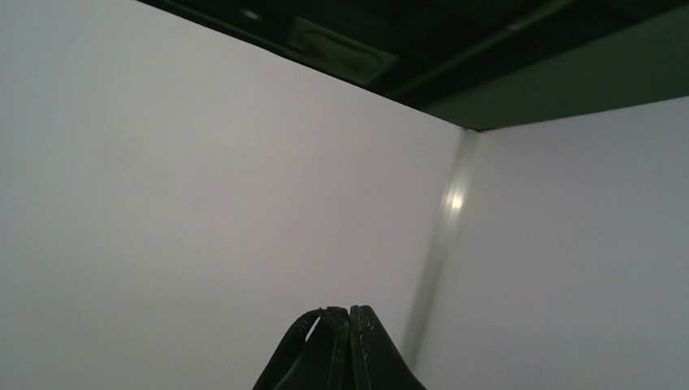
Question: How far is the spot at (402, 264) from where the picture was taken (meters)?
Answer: About 0.653 metres

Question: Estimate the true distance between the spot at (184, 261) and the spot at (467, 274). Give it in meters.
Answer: About 0.479 metres

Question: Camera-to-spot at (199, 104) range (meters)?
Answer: About 0.541 metres

